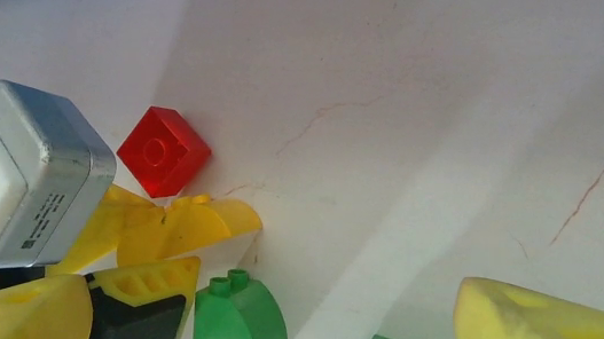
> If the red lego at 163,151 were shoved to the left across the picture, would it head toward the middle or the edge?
The edge.
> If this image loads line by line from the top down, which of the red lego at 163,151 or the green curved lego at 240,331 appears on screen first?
The red lego.
